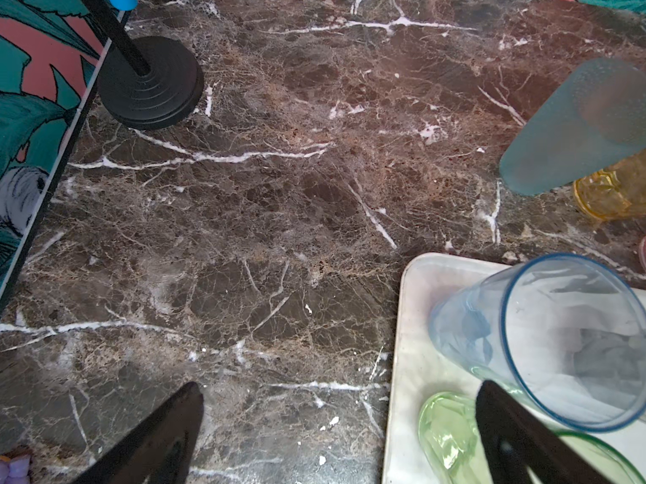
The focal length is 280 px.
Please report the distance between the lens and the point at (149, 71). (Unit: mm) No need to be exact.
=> 325 mm
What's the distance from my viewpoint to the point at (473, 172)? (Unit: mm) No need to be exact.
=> 320 mm
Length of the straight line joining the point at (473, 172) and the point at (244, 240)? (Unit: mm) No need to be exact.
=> 268 mm
